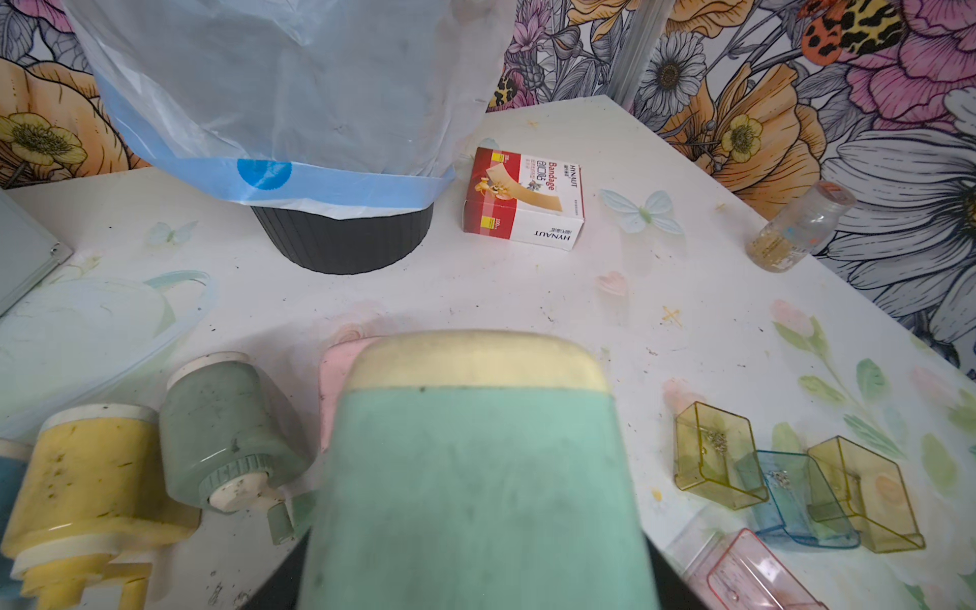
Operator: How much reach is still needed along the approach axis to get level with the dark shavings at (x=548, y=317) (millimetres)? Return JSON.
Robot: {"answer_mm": 240}
